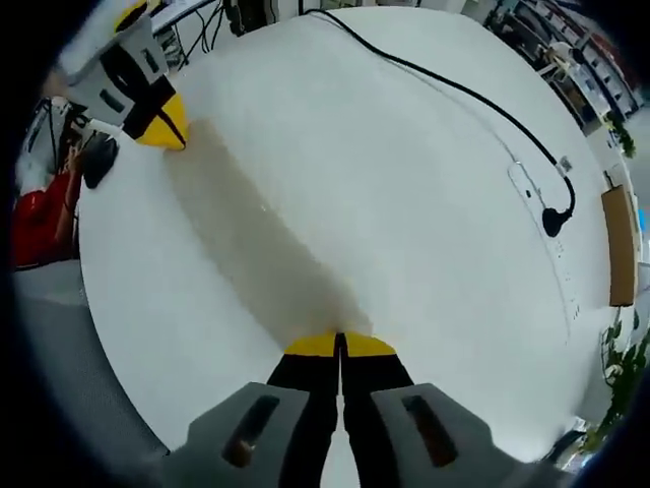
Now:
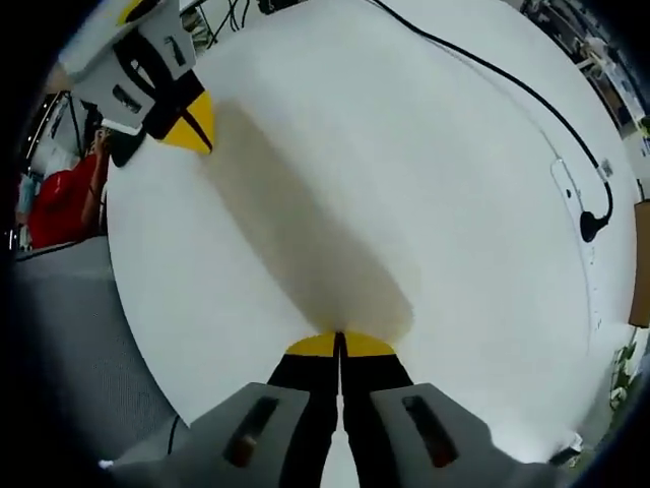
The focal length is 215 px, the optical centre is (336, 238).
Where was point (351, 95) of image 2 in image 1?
[307, 113]
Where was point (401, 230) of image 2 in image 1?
[352, 239]
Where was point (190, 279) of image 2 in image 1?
[156, 292]
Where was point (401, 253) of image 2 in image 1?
[353, 261]
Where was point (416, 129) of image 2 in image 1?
[367, 143]
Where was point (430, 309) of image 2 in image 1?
[386, 314]
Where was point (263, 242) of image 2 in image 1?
[222, 255]
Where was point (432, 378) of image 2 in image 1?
hidden
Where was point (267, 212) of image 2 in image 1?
[226, 227]
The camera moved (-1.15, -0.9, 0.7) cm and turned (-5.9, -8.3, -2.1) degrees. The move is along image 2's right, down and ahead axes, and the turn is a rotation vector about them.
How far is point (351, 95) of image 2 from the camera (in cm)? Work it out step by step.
Same point in image 1: (307, 113)
Lens distortion: too large to triangulate
Estimated depth ~ 15.7 cm
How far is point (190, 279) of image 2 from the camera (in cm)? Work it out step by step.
Same point in image 1: (156, 292)
Lens distortion: too large to triangulate
Estimated depth ~ 16.5 cm
